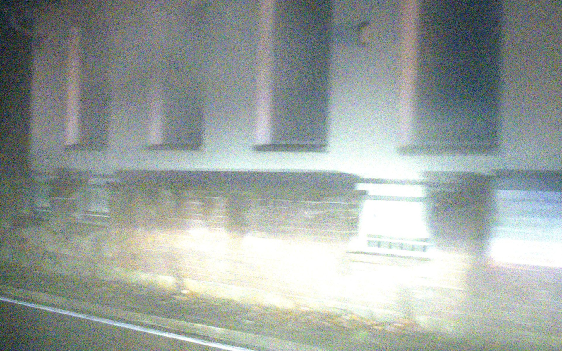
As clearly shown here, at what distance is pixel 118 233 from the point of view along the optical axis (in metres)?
12.1

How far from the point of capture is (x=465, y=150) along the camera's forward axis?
383 inches

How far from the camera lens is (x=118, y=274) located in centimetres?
1206

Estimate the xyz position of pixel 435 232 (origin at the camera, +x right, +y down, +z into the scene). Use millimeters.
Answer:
(1527, 583, 9788)

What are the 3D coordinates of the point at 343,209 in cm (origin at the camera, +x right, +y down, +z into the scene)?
(58, 34, 908)

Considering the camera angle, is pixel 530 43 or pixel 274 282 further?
pixel 274 282

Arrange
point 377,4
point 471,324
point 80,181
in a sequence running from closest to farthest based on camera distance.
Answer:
point 471,324
point 377,4
point 80,181

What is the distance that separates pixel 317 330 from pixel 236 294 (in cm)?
170

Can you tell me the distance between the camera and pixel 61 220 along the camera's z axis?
43.2 ft

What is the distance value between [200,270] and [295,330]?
7.20 ft

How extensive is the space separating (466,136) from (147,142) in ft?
17.8

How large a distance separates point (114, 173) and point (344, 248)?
6.31 metres

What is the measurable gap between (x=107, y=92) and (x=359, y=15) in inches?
226

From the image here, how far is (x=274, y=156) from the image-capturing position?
38.7ft

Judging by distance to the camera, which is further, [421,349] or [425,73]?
[425,73]

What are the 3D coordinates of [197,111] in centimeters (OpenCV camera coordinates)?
(-109, -81, 1341)

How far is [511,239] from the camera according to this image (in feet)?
25.3

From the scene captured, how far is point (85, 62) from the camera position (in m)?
15.5

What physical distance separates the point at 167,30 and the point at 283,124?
2.66 meters

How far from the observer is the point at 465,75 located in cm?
991

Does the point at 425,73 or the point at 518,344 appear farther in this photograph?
the point at 425,73

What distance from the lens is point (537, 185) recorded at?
894cm

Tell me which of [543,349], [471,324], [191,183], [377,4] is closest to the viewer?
[543,349]
